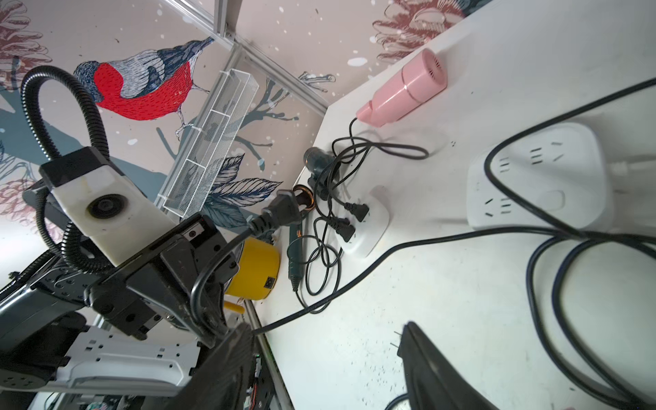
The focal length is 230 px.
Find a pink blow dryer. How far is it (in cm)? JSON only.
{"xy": [415, 84], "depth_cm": 37.0}
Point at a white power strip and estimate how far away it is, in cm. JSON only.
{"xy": [552, 167], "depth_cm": 19.7}
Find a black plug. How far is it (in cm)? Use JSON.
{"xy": [358, 209], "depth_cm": 37.9}
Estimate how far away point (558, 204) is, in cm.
18.5
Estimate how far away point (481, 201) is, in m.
0.23
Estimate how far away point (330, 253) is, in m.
0.48
